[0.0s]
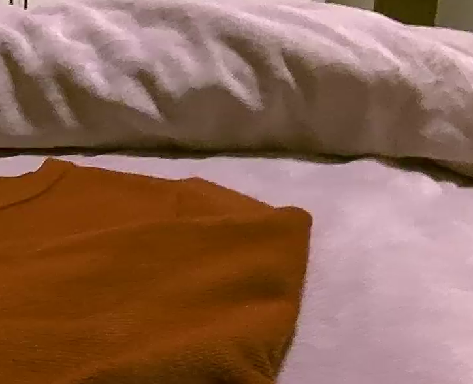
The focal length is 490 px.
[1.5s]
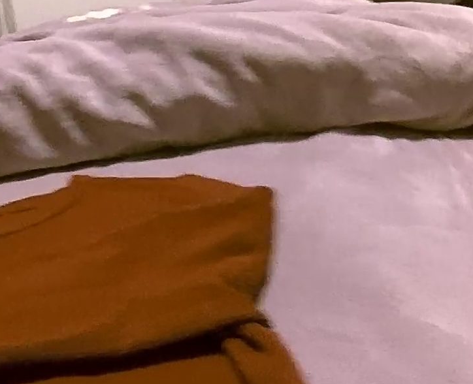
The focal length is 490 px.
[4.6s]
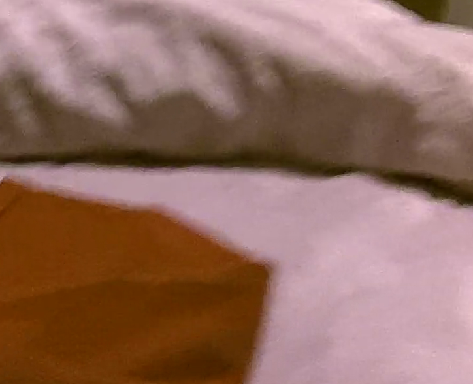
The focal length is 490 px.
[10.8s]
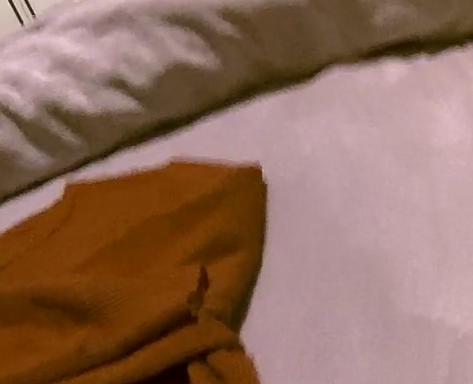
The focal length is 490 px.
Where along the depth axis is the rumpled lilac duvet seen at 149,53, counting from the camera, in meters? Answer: 0.465 m
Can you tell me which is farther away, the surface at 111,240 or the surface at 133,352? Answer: the surface at 111,240
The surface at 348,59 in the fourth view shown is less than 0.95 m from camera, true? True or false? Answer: true
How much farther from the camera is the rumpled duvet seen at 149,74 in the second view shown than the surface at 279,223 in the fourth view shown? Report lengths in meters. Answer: 0.204 m
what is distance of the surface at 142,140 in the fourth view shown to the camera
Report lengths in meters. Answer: 0.490 m
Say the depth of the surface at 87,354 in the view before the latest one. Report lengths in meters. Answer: 0.190 m
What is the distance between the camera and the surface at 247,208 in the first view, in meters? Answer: 0.275 m
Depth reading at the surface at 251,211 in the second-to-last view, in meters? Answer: 0.341 m
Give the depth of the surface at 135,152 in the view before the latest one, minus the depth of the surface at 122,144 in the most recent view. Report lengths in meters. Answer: -0.103 m
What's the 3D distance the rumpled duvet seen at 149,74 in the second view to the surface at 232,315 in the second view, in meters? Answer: 0.334 m
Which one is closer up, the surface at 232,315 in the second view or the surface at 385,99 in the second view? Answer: the surface at 232,315 in the second view
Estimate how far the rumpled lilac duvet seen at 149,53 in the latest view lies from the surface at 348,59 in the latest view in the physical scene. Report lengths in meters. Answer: 0.197 m
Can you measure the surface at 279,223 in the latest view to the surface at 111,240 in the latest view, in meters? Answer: 0.112 m
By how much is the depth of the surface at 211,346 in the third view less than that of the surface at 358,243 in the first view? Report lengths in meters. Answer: 0.096 m
